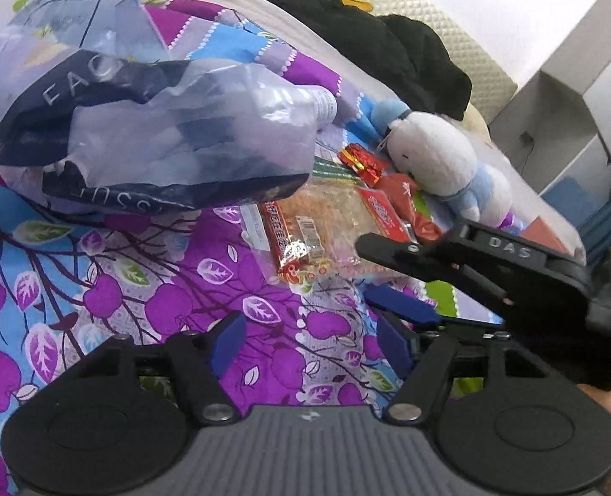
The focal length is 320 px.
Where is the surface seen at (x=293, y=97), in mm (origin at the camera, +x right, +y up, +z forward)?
(-6, 68, 132)

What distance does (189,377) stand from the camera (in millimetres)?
73

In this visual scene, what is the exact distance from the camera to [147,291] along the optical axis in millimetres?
128

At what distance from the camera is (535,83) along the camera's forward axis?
149.6 centimetres

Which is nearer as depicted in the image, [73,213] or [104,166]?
[104,166]

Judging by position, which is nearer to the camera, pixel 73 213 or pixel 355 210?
pixel 73 213

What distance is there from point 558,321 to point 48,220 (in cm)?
24.6

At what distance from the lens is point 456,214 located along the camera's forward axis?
0.434 m

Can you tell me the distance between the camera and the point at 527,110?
165.1cm

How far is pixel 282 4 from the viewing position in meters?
0.521

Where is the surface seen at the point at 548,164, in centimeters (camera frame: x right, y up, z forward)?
(164.5, 56.2, 162.6)

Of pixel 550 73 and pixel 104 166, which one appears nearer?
pixel 104 166

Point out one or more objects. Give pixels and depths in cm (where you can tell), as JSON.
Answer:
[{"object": "white-and-blue plush toy", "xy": [440, 165], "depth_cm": 37.2}, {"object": "floral bedspread", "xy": [101, 283], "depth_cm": 11.6}, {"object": "clear snack packet", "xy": [313, 232]}, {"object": "crumpled plastic bag", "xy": [152, 139], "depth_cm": 10.1}]

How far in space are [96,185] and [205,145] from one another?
4.7 cm

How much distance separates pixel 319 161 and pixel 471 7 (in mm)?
1935

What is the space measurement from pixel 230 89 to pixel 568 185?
219.0cm

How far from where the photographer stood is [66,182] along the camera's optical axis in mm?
91

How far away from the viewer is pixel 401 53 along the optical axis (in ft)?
2.009
